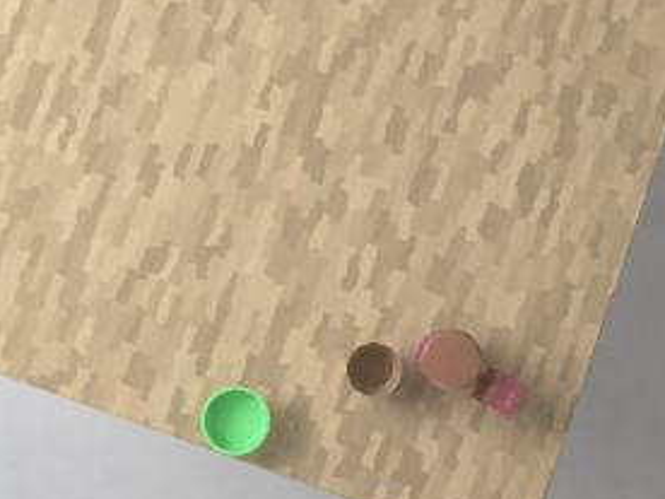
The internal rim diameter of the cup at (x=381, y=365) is 0.062 m.
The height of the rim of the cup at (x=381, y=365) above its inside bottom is 0.055 m.
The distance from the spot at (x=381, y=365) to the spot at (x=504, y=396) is 0.166 m.
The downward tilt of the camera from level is 84 degrees.
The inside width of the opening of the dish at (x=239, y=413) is 0.072 m.
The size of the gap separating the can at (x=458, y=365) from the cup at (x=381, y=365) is 0.020 m.
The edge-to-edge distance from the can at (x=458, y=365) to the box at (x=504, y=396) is 0.019 m.
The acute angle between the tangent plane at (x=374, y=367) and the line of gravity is 89 degrees.
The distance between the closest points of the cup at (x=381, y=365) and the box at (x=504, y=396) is 0.090 m.
